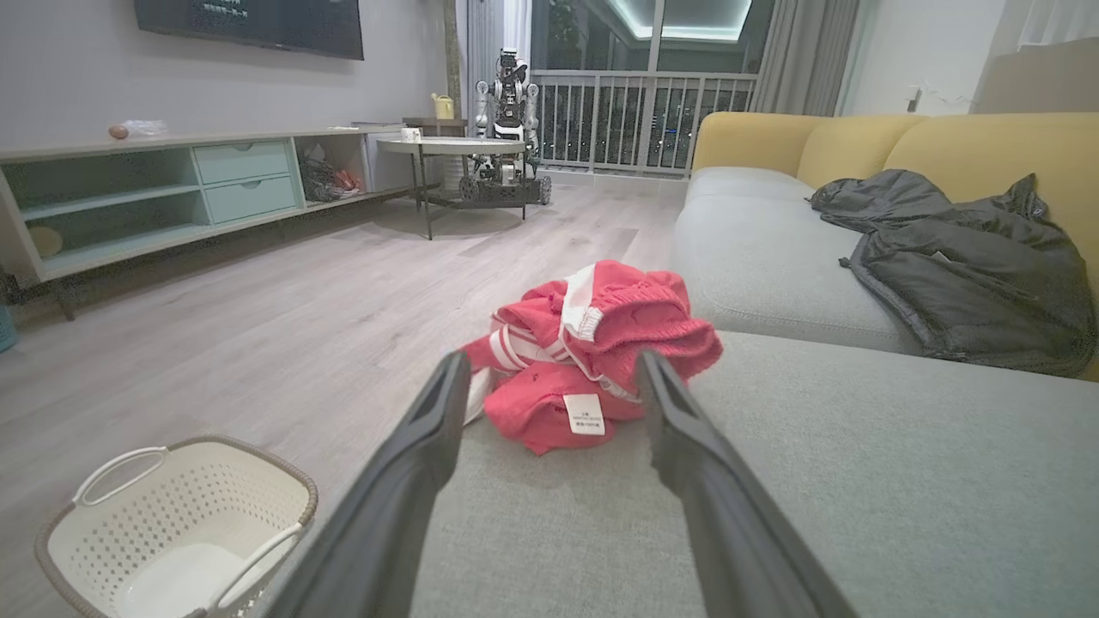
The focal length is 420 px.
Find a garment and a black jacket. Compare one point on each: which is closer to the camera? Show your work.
Garment: pixel (570, 336), depth ≈ 29.3 cm
Black jacket: pixel (971, 267), depth ≈ 59.0 cm
Depths: 29.3 < 59.0
Answer: garment
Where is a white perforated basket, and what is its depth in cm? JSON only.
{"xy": [192, 559], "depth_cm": 52.9}
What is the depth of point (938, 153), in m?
1.065
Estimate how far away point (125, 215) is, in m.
1.572
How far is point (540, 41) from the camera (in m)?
3.738
